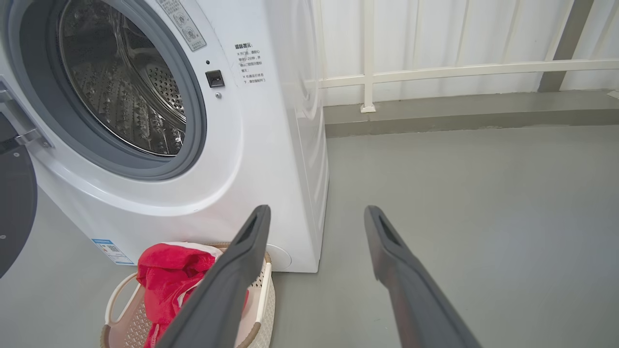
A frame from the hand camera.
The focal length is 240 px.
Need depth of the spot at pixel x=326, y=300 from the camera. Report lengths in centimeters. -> Around 50.6 centimeters
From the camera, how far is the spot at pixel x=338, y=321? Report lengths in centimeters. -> Around 46.6 centimeters
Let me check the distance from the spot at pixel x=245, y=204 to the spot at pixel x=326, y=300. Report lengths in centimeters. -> Around 27.2 centimeters
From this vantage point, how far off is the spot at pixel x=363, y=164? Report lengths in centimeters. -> Around 90.3 centimeters
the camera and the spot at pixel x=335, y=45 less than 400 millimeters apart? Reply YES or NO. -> NO
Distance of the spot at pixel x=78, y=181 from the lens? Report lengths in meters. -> Around 0.482 meters
